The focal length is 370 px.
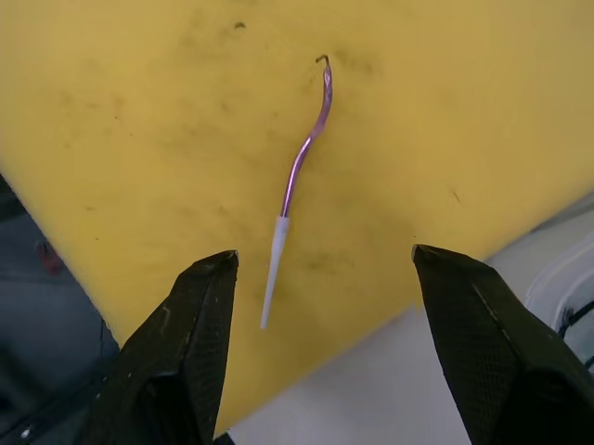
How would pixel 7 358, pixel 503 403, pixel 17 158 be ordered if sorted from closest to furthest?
1. pixel 503 403
2. pixel 17 158
3. pixel 7 358

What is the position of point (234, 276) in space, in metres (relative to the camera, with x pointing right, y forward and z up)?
(-0.019, 0.109, -0.017)

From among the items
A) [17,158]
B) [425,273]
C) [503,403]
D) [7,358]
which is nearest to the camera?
[503,403]

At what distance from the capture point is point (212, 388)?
0.074m

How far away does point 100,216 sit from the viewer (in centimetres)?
12.6

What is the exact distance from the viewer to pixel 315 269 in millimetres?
136

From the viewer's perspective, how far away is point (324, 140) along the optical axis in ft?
0.435

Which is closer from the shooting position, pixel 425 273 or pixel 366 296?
pixel 425 273

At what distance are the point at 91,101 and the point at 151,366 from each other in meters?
0.103

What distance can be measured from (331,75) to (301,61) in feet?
0.040

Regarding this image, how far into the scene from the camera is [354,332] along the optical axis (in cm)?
14.1

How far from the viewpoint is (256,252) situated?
0.434 feet

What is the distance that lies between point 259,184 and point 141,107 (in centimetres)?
4.9

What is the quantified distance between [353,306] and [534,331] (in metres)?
0.080

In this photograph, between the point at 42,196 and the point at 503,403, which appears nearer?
the point at 503,403

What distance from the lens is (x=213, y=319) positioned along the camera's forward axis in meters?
0.077

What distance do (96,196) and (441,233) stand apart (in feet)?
0.425

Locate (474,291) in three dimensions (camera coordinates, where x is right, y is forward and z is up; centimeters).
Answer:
(3.5, 7.2, -1.4)

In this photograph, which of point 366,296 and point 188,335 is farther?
point 366,296

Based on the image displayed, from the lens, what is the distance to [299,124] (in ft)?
0.430

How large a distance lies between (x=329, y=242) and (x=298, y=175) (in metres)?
0.027

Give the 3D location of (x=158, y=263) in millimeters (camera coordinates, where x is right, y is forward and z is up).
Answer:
(-50, 129, -16)

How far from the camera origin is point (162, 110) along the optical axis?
126 mm
